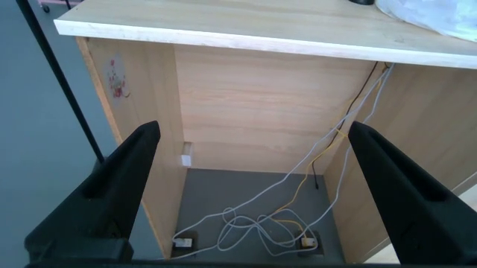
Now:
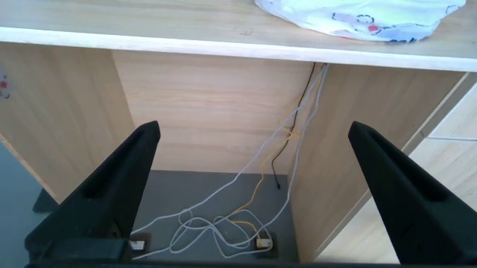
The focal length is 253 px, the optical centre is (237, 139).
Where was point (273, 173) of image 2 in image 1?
[314, 173]
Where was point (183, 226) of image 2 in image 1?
[229, 225]
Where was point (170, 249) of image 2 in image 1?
[218, 246]
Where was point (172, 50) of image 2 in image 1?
[348, 56]
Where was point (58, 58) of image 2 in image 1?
[149, 57]
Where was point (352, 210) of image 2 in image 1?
hidden
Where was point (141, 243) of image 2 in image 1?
[189, 240]
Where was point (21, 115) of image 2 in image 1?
[130, 114]
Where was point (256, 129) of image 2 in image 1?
[302, 130]
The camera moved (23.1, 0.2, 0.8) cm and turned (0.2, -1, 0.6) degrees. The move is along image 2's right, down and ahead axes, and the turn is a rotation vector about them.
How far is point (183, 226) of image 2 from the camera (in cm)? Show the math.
Match in image 1: (229, 225)
Lens distortion: small
Corrected for the turn = (229, 225) rotated by (-0.2, 1, -0.6) degrees = (234, 226)
Parallax in x = 234 - 183 = 51 px
Pixels from centre = 234 - 237 = -3 px
Depth = (focal length × move right - pixels from centre × move ahead) / parallax = (253 × 23.1 - (-3) × 0.8) / 51 = (5844.3 - (-2.4)) / 51 = 5846.7 / 51 = 114.6 cm
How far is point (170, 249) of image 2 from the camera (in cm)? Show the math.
Match in image 1: (218, 246)
Lens distortion: small
Corrected for the turn = (218, 246) rotated by (-0.2, 1, -0.6) degrees = (224, 247)
Parallax in x = 224 - 170 = 54 px
Pixels from centre = 224 - 237 = -13 px
Depth = (focal length × move right - pixels from centre × move ahead) / parallax = (253 × 23.1 - (-13) × 0.8) / 54 = (5844.3 - (-10.4)) / 54 = 5854.7 / 54 = 108.4 cm
